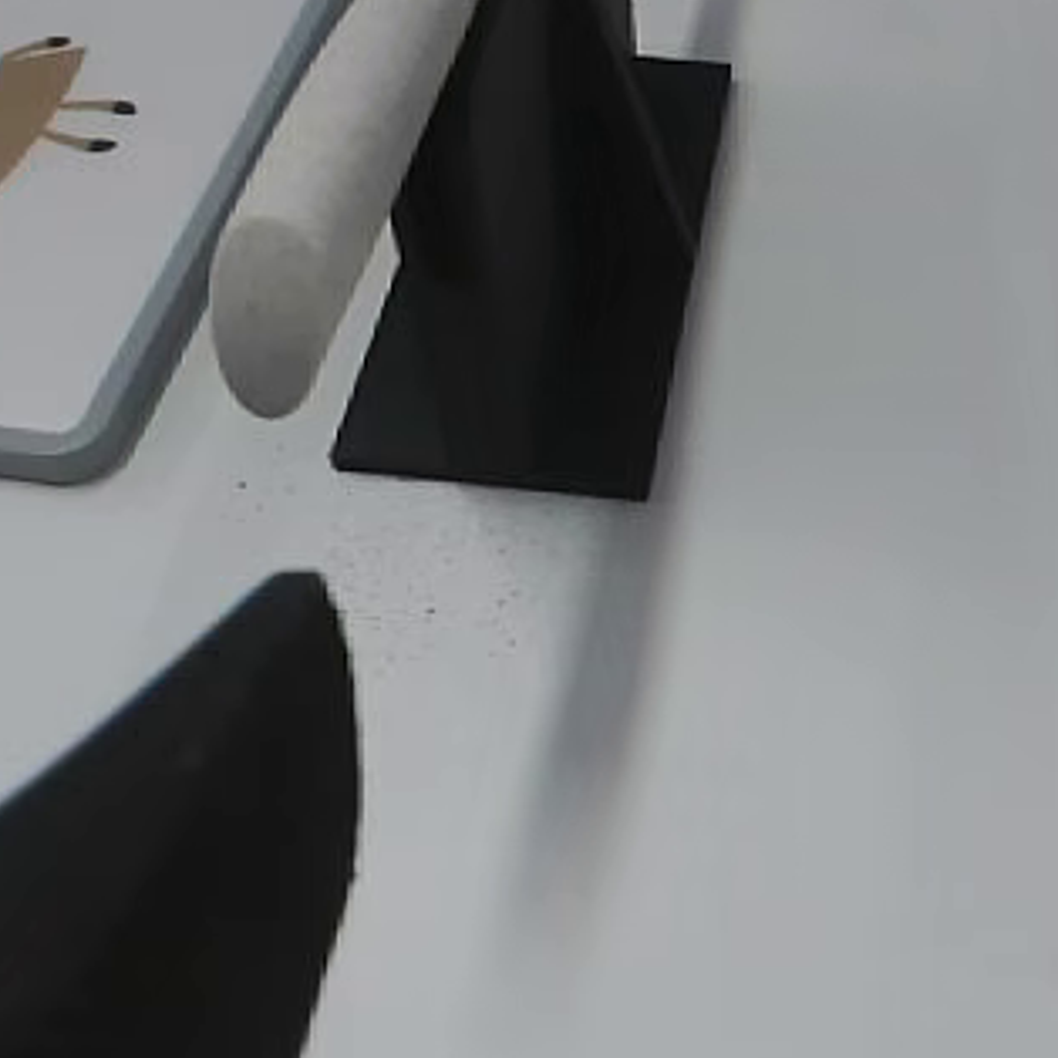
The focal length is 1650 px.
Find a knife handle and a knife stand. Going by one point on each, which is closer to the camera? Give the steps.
Knife handle: at (298, 244), depth ≈ 25.5 cm
Knife stand: at (550, 203), depth ≈ 39.7 cm
Compare the depths: 25.5 < 39.7
Closer to the camera: knife handle
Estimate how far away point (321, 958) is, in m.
0.11
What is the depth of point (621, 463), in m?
0.41
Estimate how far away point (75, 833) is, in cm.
8.4
